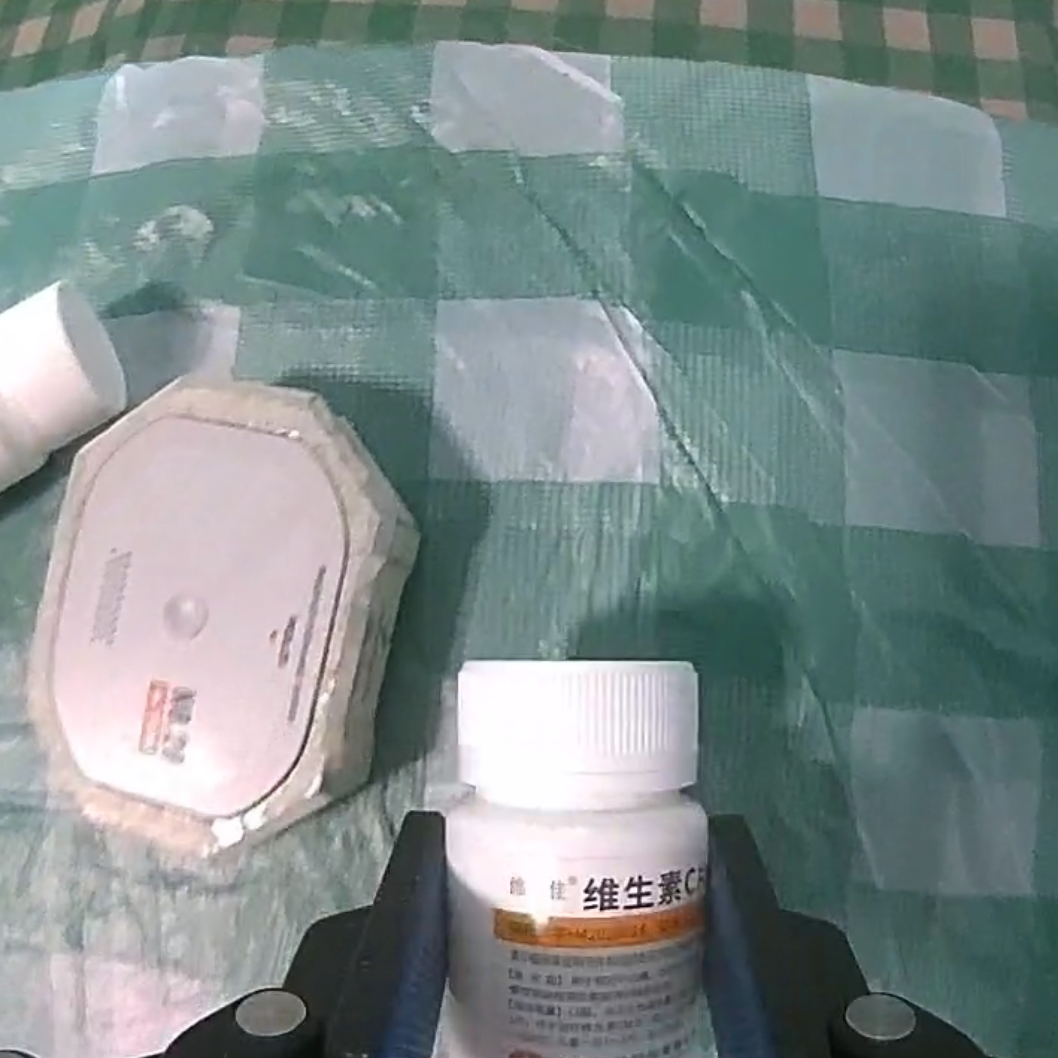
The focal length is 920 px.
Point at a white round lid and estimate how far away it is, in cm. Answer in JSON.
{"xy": [548, 733], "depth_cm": 10.1}
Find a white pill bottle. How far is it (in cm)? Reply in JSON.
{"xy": [573, 842], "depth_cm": 9.7}
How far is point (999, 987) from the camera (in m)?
0.132
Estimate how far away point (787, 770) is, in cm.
13.6
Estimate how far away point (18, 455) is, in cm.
12.5
